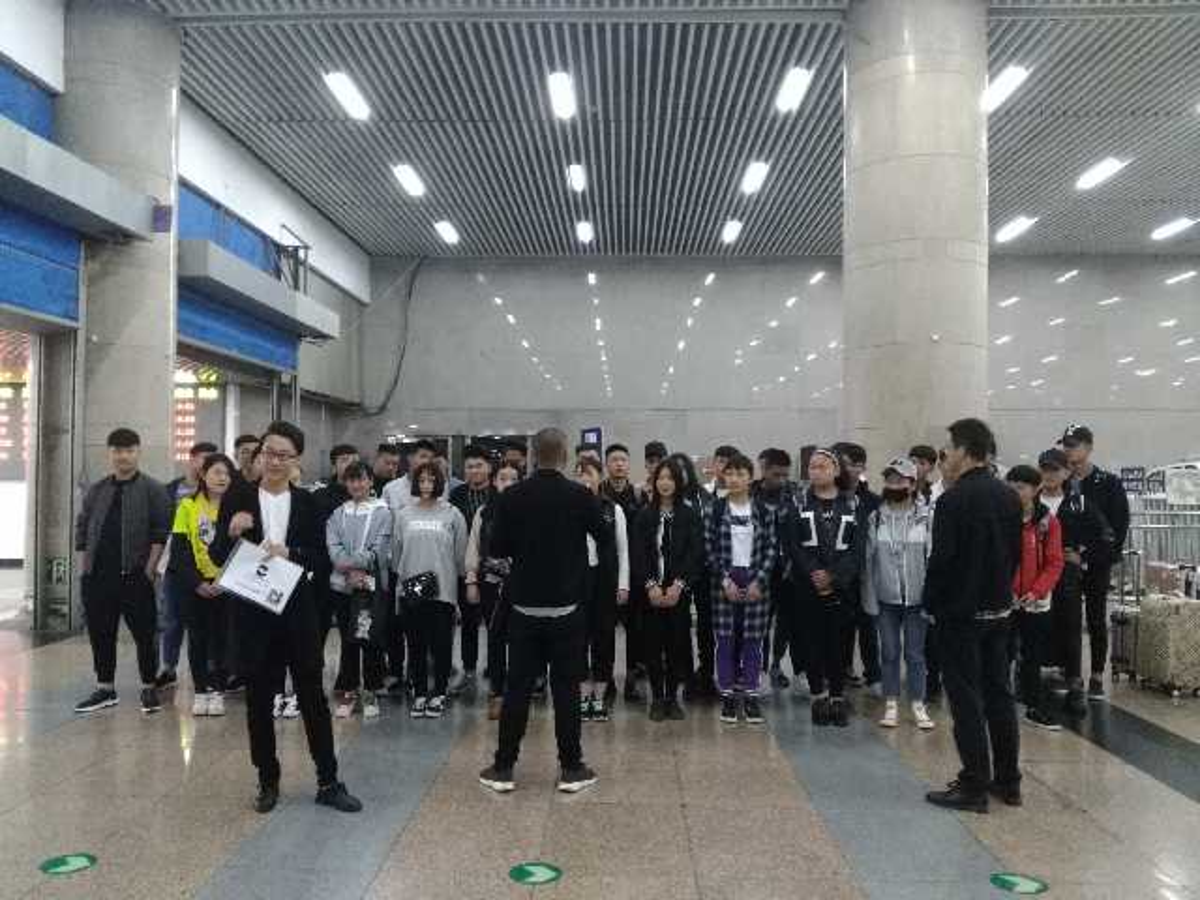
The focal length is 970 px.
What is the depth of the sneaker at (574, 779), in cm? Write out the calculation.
Edges: (556, 786), (595, 773)
Actual size parallel to the image plane ~ 20.1 cm
Size in the image = sqrt((595 - 556)**2 + (786 - 773)**2) = 41 px
Distance = focal length * actual size / size in the image = 970 * 20.1 / 41 = 475.5 cm
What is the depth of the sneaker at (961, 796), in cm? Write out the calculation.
Edges: (925, 794), (989, 802)
Actual size parallel to the image plane ~ 29.3 cm
Size in the image = sqrt((989 - 925)**2 + (802 - 794)**2) = 64 px
Distance = focal length * actual size / size in the image = 970 * 29.3 / 64 = 444.1 cm
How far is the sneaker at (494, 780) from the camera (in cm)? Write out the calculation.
Edges: (479, 779), (514, 779)
Actual size parallel to the image plane ~ 17.3 cm
Size in the image = 514 - 479 = 35 px
Distance = focal length * actual size / size in the image = 970 * 17.3 / 35 = 479.5 cm
